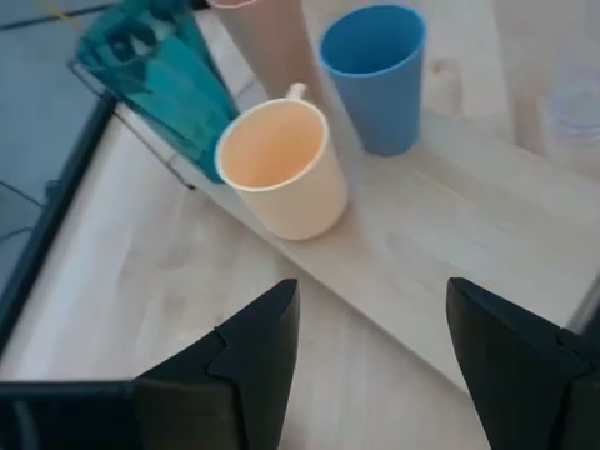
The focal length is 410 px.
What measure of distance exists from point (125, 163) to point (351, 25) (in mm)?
362

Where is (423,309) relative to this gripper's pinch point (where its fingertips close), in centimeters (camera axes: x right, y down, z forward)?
(6.9, 4.1, 17.7)

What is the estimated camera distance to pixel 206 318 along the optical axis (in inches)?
15.55

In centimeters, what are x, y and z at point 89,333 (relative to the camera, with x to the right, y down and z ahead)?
(-21.3, 11.0, 42.9)

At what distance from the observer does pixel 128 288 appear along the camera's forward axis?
0.45 m

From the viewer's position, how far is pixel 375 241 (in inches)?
12.81

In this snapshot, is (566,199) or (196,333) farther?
(196,333)

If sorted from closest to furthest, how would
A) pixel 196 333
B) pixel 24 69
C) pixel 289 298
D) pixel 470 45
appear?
pixel 289 298 < pixel 196 333 < pixel 470 45 < pixel 24 69

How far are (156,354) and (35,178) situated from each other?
1.98m

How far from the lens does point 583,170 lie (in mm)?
343

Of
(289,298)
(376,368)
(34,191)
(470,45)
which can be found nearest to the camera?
(289,298)

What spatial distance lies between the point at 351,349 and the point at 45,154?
7.210 ft

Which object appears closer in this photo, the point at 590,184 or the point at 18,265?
the point at 590,184

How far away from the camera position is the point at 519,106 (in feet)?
1.31

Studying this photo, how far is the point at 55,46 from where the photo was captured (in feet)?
8.62

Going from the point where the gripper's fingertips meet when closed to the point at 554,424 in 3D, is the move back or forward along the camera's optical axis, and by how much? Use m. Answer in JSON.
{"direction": "back", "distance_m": 0.049}

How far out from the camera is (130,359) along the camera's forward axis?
398mm

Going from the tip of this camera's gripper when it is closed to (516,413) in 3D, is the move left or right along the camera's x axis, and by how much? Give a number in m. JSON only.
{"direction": "right", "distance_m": 0.019}

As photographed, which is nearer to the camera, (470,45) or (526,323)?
(526,323)

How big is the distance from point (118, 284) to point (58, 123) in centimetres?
209.9

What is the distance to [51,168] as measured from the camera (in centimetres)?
200.5

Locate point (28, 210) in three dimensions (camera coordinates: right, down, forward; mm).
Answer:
(-1199, -63, 1903)

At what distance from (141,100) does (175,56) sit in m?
0.04

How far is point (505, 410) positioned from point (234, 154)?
0.892ft

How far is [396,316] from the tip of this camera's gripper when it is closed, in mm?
194

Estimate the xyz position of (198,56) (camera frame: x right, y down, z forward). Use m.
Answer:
(-0.075, -0.125, 0.310)

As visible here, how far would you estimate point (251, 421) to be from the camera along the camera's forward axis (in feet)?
0.22
